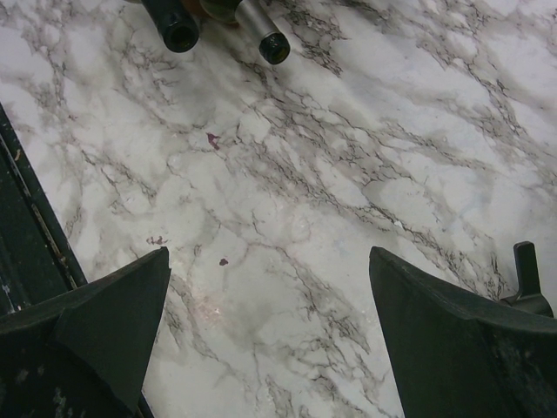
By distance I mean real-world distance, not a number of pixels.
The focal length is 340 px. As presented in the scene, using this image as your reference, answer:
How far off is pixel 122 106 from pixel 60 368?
0.434 meters

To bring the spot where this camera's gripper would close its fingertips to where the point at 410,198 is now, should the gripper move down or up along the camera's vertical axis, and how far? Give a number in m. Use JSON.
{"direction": "up", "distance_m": 0.034}

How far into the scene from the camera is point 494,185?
0.350 m

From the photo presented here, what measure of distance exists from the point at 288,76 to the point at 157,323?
1.182ft

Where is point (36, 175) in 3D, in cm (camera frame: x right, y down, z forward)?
(-31.4, -4.6, 43.2)

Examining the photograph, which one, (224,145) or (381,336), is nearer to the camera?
(381,336)

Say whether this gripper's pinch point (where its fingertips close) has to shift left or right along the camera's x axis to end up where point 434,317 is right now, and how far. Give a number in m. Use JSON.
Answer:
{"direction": "right", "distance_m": 0.044}

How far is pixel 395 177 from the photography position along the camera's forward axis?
1.203 ft

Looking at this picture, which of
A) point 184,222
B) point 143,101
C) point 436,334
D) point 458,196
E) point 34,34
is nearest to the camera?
point 436,334

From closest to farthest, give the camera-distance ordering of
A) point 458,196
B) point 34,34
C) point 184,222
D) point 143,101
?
point 458,196, point 184,222, point 143,101, point 34,34

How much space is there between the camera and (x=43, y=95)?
46.8cm

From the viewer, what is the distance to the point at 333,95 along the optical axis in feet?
1.329

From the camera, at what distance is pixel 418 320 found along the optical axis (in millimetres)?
95

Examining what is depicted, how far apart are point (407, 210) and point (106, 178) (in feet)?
1.160

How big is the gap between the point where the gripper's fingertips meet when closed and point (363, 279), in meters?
0.217

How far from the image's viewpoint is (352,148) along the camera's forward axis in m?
0.383

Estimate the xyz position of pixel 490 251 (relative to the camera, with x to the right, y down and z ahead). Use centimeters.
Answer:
(20.6, 3.9, 33.3)

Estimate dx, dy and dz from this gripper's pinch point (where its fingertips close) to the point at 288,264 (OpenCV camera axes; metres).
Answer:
(0.013, 0.035, 0.207)

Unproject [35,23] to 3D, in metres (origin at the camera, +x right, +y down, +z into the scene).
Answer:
(-0.371, -0.283, 0.510)

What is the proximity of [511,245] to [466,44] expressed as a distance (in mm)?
241

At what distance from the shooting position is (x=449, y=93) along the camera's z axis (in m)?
0.386

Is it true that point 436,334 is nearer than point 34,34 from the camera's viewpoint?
Yes

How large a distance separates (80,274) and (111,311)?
13.42 inches

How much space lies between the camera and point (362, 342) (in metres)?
0.326

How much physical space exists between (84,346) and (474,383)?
0.299 feet

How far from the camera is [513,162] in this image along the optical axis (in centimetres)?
35.4

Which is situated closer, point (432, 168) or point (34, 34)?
point (432, 168)
